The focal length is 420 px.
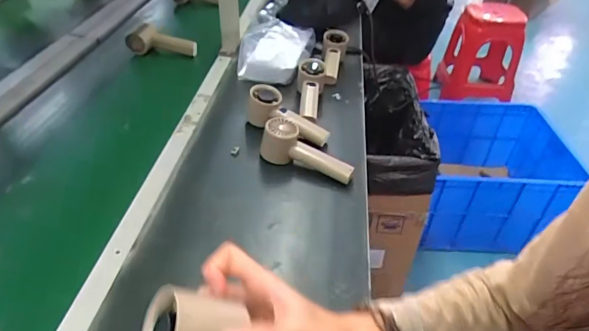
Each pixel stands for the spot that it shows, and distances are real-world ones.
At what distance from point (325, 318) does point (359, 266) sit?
236 millimetres

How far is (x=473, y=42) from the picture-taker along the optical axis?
6.986ft

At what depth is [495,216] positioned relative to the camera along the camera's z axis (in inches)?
53.97

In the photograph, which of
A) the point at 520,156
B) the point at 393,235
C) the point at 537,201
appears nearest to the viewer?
the point at 393,235

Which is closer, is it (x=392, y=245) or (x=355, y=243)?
(x=355, y=243)

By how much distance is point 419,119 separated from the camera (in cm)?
108.0

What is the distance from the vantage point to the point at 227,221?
1.895 ft

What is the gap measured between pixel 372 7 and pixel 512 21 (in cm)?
121.7

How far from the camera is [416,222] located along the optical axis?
1.067 metres

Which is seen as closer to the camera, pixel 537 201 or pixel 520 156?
pixel 537 201

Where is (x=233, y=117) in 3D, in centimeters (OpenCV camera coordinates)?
(-11.1, -8.8, 76.5)

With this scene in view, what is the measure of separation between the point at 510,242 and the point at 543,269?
1.225 meters

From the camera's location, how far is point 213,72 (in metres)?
0.875

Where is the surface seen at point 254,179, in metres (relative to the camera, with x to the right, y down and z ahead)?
(-0.064, 0.022, 0.662)

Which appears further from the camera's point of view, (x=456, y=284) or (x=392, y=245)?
(x=392, y=245)

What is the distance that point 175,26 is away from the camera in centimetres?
123.9

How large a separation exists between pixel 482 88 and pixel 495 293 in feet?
6.614

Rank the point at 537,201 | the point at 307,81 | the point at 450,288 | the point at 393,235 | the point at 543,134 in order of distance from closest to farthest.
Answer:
the point at 450,288
the point at 307,81
the point at 393,235
the point at 537,201
the point at 543,134

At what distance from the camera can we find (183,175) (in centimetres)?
64.5

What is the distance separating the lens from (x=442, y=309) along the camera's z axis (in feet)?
1.219

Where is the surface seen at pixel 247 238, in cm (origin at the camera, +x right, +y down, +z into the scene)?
(-6.3, 9.8, 56.2)

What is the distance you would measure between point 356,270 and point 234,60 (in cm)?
57.2

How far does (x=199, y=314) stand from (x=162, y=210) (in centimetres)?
32.7
